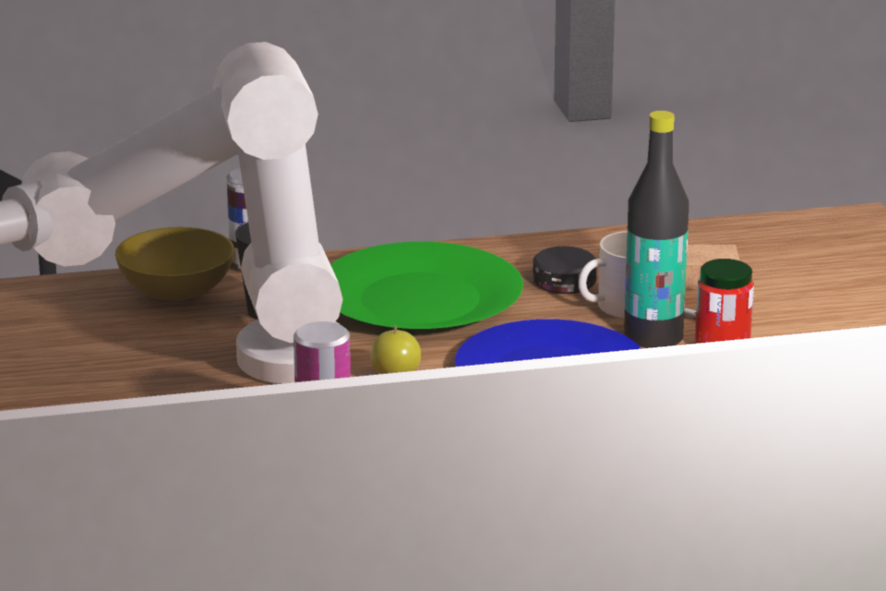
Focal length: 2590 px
Need to know the nearer one: the spot at pixel column 175, row 474 or the jar at pixel column 724, row 301.
(A) the jar at pixel column 724, row 301 (B) the spot at pixel column 175, row 474
(B) the spot at pixel column 175, row 474
Estimate how far from the lens the bowl at pixel column 174, row 261 is.
(A) 348 cm (B) 226 cm (C) 819 cm (D) 534 cm
(A) 348 cm
Depth of the can at pixel column 562, row 269 from the viewer?
(A) 197 cm (B) 341 cm
(B) 341 cm
Which has the lower depth value, the bottle at pixel column 656, row 245 or the spot at pixel column 456, row 522?
(A) the bottle at pixel column 656, row 245 (B) the spot at pixel column 456, row 522
(B) the spot at pixel column 456, row 522
